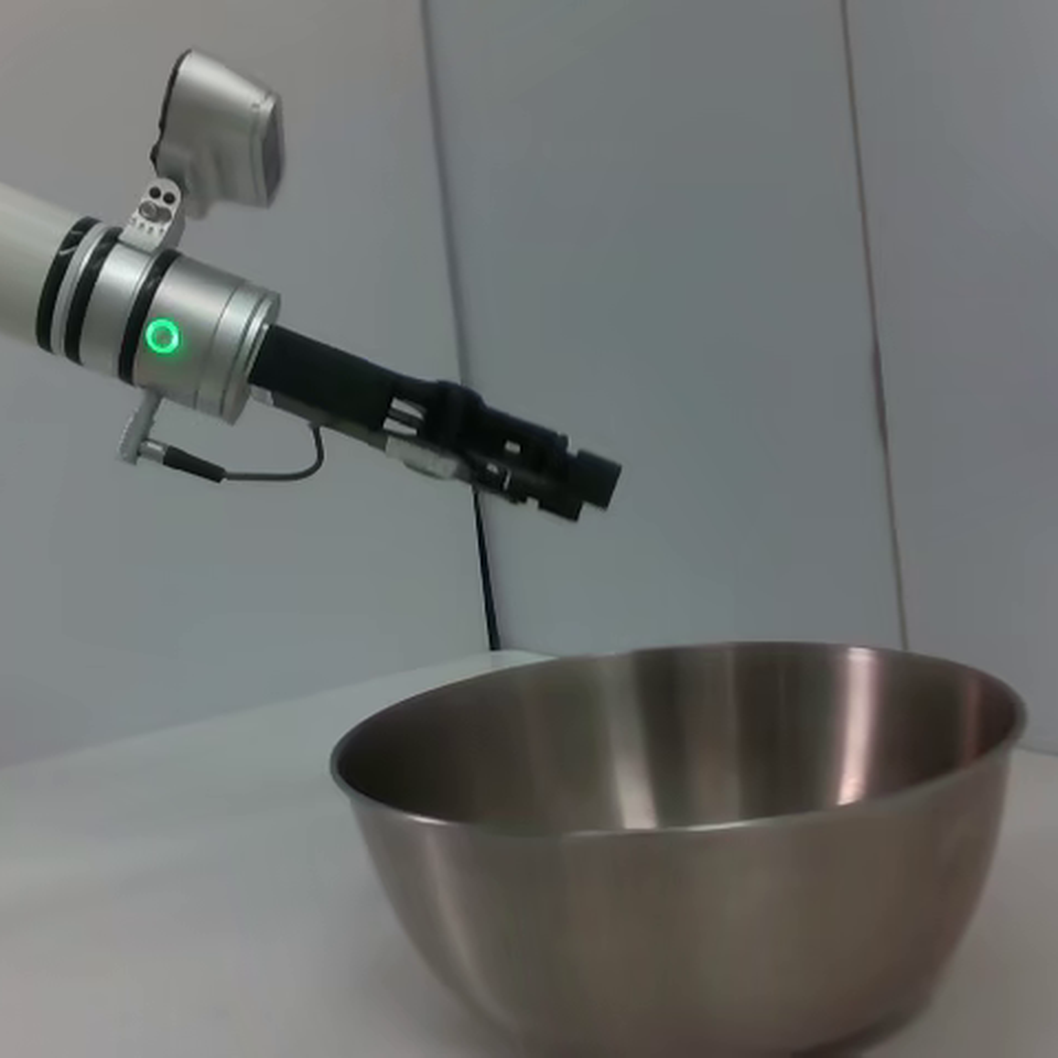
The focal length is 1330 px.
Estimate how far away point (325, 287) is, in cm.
98.2
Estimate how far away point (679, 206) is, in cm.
81.2
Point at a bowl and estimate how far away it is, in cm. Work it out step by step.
Pixel: (688, 849)
Endpoints: (374, 860), (995, 843)
Size in pixels = √((995 - 374)² + (860 - 843)²) = 621 px
Actual size ≈ 18.0 cm
Distance = focal length · actual size / size in pixels = 1330 · 18.0 / 621 = 38.6 cm
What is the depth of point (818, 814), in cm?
35.2
